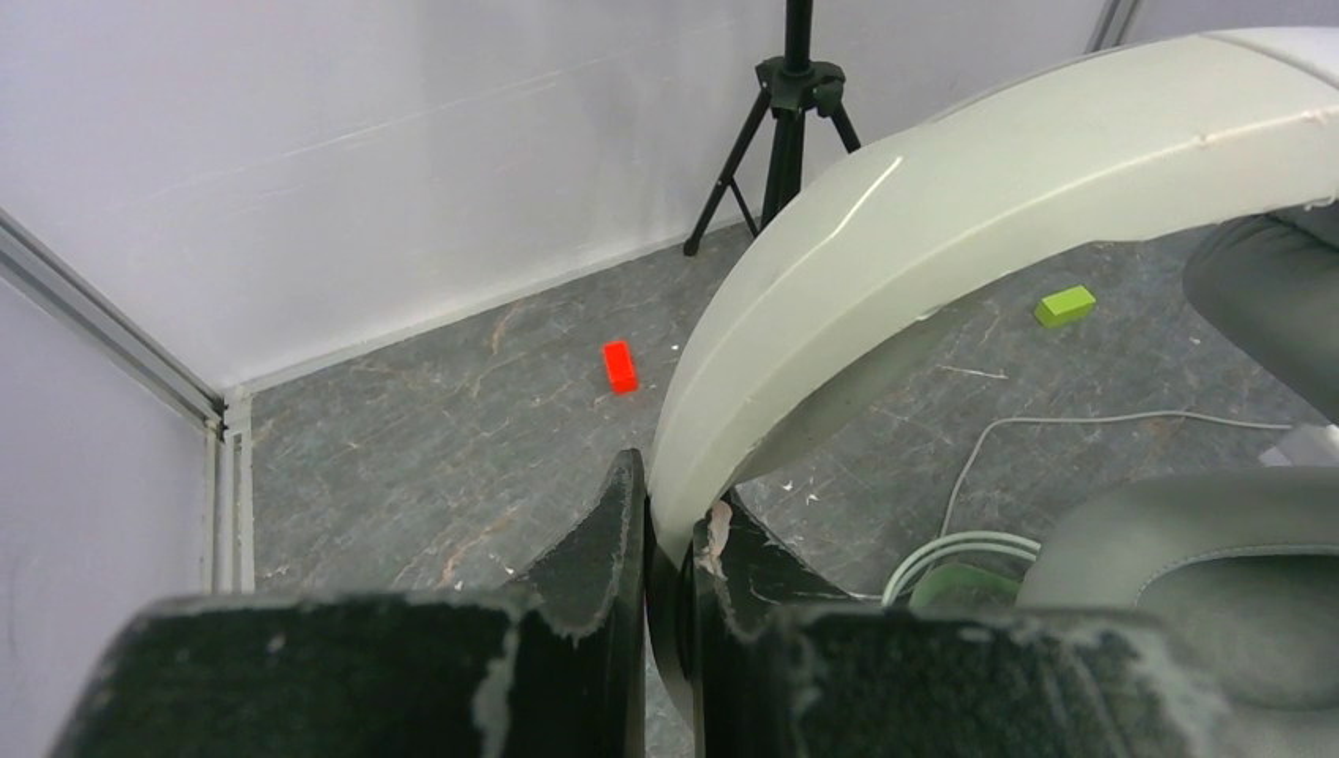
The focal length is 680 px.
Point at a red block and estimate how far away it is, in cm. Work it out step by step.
Pixel: (621, 367)
Edge pixels: (614, 343), (626, 392)
Size in the image = √((626 - 614)² + (392 - 343)²) = 50 px
Actual size ≈ 5.4 cm
Depth = focal length · actual size / size in the image = 680 · 5.4 / 50 = 73.4 cm
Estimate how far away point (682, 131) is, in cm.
76.3
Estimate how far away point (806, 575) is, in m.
0.084
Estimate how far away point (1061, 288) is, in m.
0.749
